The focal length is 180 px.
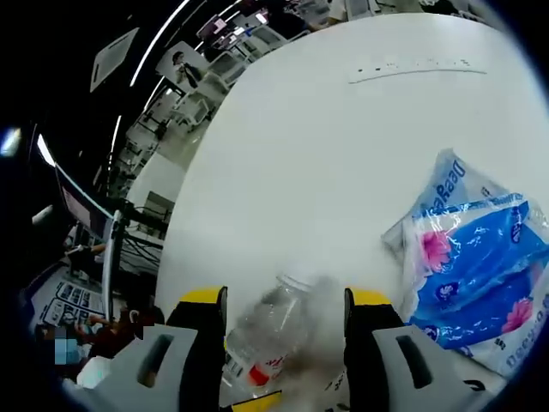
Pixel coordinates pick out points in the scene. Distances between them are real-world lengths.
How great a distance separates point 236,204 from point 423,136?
10.44 inches

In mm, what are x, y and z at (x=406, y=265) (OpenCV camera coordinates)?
(85, 39, 99)

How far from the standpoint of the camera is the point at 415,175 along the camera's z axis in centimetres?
13.5

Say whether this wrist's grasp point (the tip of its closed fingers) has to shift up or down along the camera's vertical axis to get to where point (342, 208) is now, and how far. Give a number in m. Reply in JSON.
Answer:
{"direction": "up", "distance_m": 0.057}

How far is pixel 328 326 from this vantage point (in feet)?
0.427

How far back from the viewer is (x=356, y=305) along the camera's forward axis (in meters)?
0.079

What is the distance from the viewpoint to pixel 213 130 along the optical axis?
49.0cm

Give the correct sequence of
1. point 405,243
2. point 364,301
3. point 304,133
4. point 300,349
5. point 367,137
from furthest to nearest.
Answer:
point 304,133 → point 367,137 → point 300,349 → point 405,243 → point 364,301

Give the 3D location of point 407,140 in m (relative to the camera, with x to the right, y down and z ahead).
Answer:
(0.134, -0.074, 0.150)

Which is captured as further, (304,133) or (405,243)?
(304,133)

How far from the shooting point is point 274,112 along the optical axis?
12.41 inches

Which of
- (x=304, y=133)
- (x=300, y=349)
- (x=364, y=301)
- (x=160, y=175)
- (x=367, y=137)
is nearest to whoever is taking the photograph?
(x=364, y=301)

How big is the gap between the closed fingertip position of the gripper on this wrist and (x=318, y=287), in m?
0.036

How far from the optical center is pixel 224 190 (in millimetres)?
301

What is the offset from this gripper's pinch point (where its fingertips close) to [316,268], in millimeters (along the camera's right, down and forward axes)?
(21, -1, 33)

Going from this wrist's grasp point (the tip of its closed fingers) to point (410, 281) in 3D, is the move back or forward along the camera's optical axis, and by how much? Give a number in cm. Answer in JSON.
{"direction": "back", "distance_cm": 3.8}

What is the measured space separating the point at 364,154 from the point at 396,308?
0.504 feet

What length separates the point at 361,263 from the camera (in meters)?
0.139

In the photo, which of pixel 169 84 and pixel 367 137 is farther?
pixel 169 84

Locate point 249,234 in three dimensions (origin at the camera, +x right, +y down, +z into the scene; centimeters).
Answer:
(-4.2, 3.2, 22.6)

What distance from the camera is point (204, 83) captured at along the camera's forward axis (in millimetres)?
2347

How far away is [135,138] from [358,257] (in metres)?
5.257

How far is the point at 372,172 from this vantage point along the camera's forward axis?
0.536 feet

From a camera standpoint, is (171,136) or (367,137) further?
(171,136)

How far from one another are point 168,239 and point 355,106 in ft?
1.562

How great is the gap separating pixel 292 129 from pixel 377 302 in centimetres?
25.7

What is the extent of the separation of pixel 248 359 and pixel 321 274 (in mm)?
98
